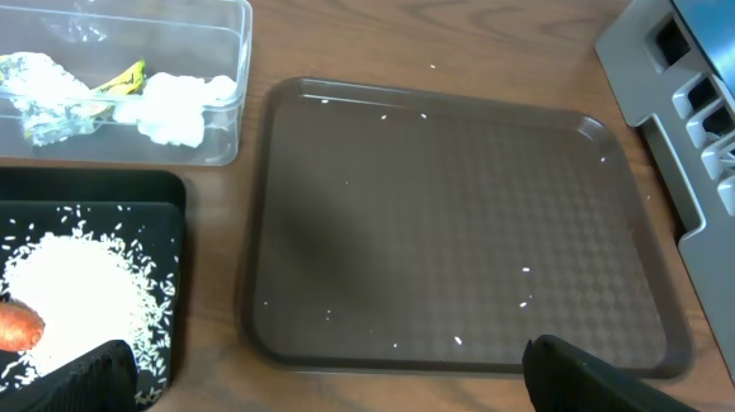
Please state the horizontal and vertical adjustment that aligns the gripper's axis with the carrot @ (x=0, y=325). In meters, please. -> Left: 0.234 m, down: 0.127 m.
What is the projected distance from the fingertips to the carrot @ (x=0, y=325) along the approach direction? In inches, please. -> 6.0 in.
